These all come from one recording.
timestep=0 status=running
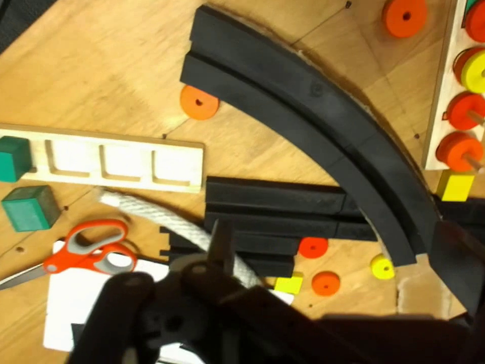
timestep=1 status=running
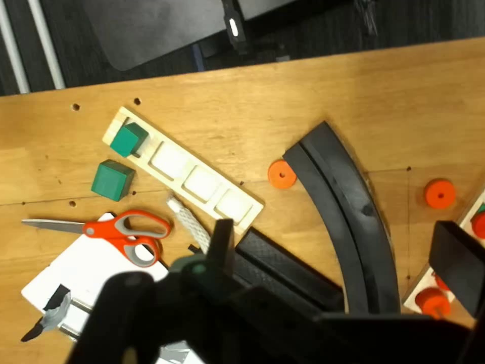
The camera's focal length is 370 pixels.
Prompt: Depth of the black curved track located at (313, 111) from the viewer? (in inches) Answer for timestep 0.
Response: 13.0 inches.

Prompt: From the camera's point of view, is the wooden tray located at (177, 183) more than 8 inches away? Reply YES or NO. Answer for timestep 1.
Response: YES.

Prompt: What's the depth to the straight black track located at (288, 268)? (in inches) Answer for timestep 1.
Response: 19.9 inches.

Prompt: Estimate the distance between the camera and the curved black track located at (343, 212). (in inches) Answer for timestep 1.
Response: 17.8 inches.

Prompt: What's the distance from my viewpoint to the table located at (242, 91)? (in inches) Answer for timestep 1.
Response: 17.9 inches.

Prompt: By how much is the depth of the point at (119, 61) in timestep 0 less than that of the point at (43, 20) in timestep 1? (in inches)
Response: 35.3 inches.

